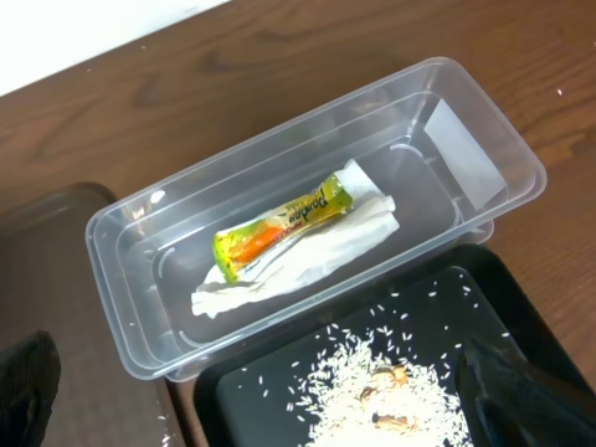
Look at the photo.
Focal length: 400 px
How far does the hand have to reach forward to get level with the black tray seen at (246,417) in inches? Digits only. 6.6
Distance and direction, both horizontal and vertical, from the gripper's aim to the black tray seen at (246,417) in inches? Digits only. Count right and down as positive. [-0.2, 8.7]
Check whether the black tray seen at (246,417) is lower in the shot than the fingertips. yes
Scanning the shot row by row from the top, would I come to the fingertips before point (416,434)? yes
